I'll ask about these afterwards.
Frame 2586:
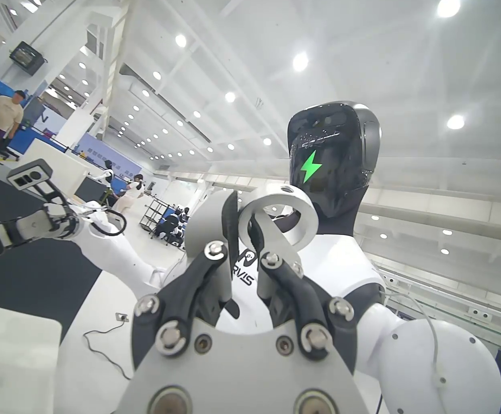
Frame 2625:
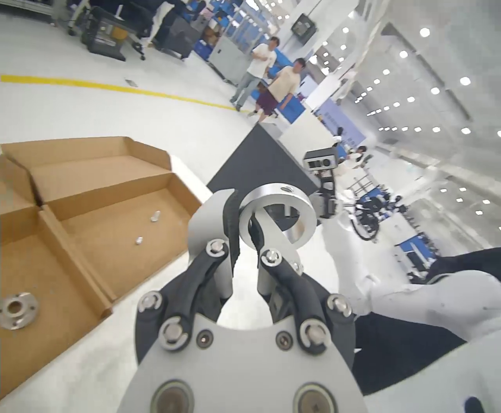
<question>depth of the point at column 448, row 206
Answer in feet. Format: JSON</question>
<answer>{"estimate_ft": 16.2}</answer>
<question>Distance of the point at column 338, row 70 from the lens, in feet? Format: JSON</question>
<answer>{"estimate_ft": 19.3}</answer>
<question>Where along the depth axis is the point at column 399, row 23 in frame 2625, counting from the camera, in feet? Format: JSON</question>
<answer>{"estimate_ft": 14.2}</answer>
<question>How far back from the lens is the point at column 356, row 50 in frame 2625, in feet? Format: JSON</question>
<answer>{"estimate_ft": 17.6}</answer>
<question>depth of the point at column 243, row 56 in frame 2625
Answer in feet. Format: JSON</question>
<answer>{"estimate_ft": 15.8}</answer>
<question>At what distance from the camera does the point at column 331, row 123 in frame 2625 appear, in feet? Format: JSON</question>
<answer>{"estimate_ft": 20.8}</answer>
